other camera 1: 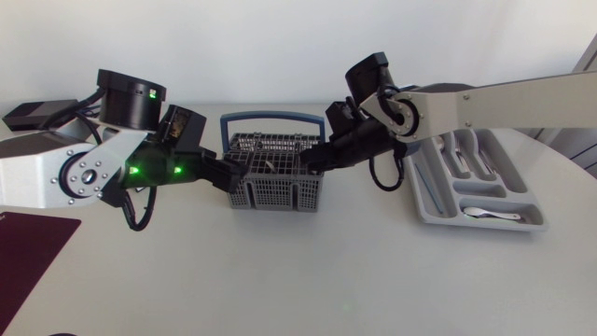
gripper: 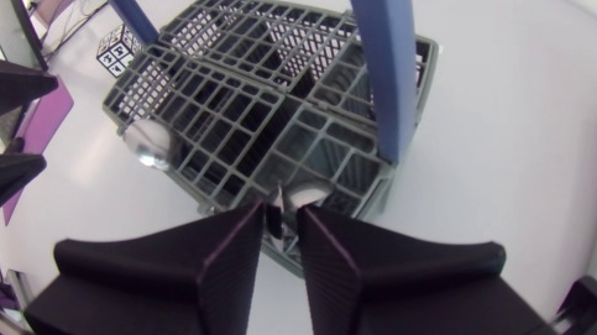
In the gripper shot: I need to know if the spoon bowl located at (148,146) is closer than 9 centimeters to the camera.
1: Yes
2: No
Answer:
2
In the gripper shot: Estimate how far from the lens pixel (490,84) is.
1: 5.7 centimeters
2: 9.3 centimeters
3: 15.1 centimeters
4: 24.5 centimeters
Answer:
4
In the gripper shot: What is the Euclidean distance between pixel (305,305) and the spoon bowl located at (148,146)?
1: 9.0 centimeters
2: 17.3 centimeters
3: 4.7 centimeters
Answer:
2
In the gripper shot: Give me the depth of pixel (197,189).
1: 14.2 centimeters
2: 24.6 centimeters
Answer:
1
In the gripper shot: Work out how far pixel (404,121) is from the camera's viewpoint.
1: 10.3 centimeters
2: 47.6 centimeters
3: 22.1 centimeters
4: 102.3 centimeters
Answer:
1
